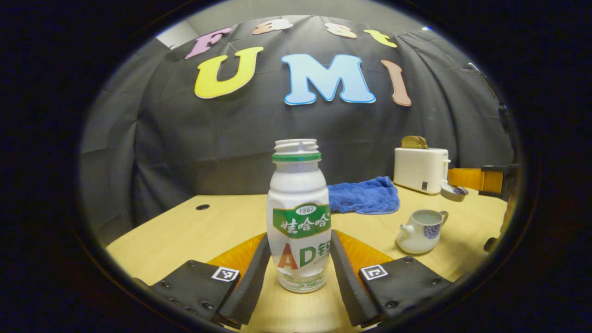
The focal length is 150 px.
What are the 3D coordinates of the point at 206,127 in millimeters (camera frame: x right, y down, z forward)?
(-375, -188, 495)

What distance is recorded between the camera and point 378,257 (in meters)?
0.078

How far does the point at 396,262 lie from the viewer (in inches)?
2.34

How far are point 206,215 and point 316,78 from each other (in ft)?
2.256

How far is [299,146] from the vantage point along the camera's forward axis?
4.02 inches

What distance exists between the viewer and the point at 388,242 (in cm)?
20.4

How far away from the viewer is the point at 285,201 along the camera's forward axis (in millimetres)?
96

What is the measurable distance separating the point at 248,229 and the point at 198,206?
305 mm

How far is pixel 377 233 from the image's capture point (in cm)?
24.5

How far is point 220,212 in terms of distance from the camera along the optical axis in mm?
414

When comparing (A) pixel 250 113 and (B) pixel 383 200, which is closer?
(B) pixel 383 200

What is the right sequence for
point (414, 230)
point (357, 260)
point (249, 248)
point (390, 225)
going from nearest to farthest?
point (357, 260)
point (249, 248)
point (414, 230)
point (390, 225)

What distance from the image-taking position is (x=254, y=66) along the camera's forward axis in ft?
1.512

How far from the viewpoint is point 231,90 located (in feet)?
1.558

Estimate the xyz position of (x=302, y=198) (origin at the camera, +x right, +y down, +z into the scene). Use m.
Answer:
(0.002, 0.022, 0.097)

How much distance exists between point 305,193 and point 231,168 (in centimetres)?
51.9

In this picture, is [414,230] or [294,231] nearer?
[294,231]

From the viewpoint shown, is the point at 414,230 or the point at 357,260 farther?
the point at 414,230

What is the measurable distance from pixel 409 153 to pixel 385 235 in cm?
43.5

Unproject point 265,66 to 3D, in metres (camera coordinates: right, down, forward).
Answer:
(-0.139, -0.480, 0.468)

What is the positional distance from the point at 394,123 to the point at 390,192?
39.0cm

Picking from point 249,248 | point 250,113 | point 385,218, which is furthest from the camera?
point 250,113

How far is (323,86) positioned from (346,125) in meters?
0.201
